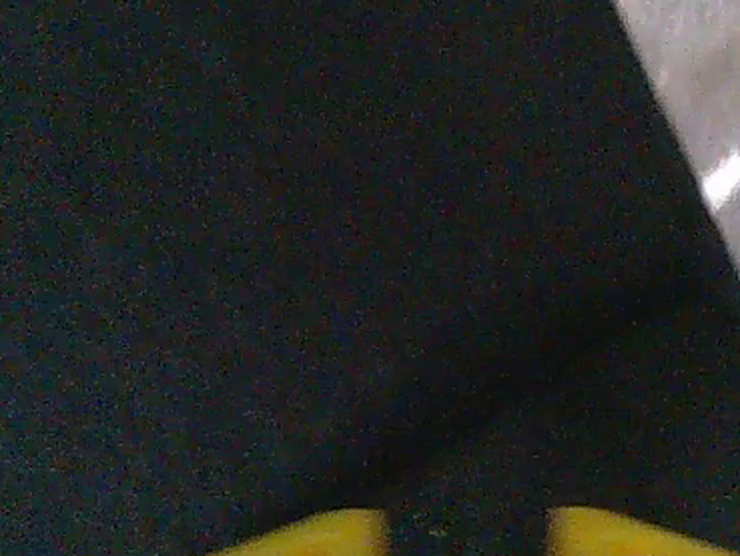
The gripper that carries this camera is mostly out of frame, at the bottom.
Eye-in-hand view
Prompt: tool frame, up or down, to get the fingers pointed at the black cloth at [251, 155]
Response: up

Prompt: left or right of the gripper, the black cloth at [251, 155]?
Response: left

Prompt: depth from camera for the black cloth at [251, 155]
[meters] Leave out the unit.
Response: 0.104

